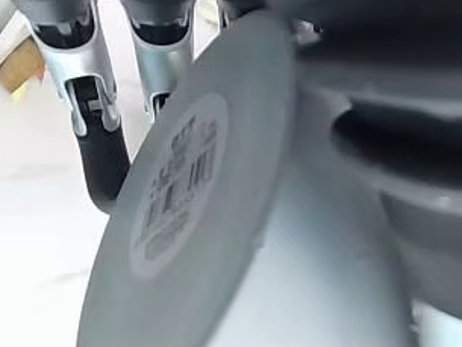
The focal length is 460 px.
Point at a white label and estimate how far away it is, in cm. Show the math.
Position in the image: (187, 162)
Edges: (141, 278), (217, 94)
Size in pixels = sqrt((217 - 141)**2 + (278 - 94)**2) = 199 px
Physical size ~ 4.4 cm
Distance = focal length * physical size / size in pixels = 460 * 4.4 / 199 = 10.2 cm
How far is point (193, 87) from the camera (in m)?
0.118
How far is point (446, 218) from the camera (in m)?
0.057
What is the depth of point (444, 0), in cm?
4.7
